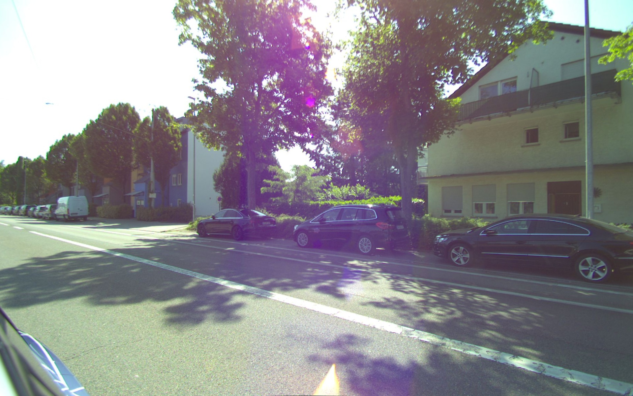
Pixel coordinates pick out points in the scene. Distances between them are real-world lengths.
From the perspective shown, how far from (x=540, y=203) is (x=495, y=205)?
80.4 inches

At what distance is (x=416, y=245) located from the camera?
11.9 m

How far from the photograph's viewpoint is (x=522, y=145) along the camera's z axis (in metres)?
16.7

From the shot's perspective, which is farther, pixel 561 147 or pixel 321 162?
pixel 321 162

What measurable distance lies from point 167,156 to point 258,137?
700 inches

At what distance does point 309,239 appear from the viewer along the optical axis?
12.2 meters

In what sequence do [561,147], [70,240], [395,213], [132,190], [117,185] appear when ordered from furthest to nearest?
1. [132,190]
2. [117,185]
3. [561,147]
4. [70,240]
5. [395,213]

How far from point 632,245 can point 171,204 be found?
1469 inches

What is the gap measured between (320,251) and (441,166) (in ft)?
38.4

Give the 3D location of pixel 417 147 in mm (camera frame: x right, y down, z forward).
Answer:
(4079, -1841, 12686)

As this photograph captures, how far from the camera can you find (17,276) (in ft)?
21.9

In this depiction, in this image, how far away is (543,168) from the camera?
52.5 ft

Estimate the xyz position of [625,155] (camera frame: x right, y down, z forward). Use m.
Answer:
(13.14, -1.70, 13.79)

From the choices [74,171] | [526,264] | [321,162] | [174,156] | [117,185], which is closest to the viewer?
[526,264]

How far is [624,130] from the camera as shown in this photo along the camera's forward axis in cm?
1382

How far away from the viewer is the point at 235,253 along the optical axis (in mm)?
10629

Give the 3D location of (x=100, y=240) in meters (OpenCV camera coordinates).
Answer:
(-9.25, 1.84, 14.38)

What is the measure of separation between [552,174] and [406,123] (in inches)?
355

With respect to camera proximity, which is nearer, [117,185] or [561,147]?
[561,147]

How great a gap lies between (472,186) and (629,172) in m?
6.40

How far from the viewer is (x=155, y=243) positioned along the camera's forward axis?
13352mm

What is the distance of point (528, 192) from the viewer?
16.5 meters
